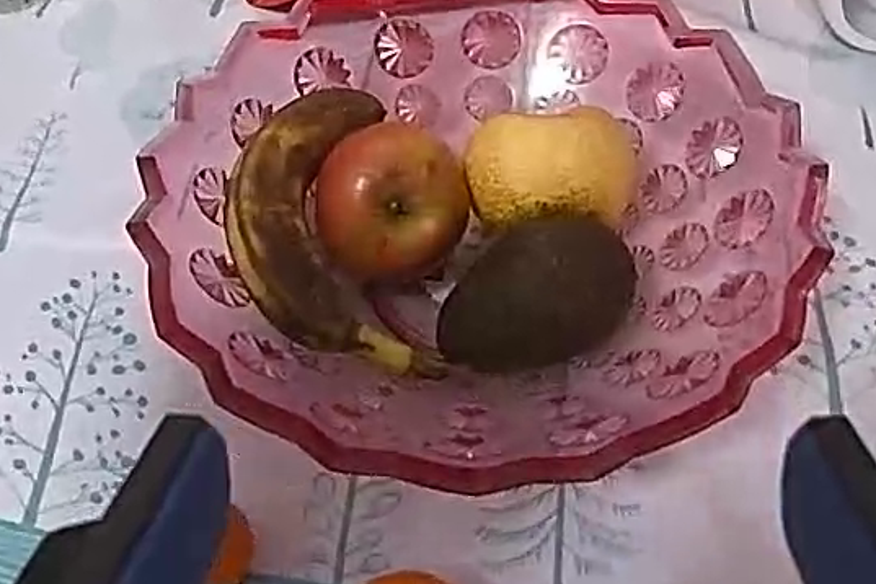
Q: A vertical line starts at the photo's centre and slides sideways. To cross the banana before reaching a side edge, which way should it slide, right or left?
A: left
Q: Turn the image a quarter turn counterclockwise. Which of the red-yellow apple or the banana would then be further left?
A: the red-yellow apple
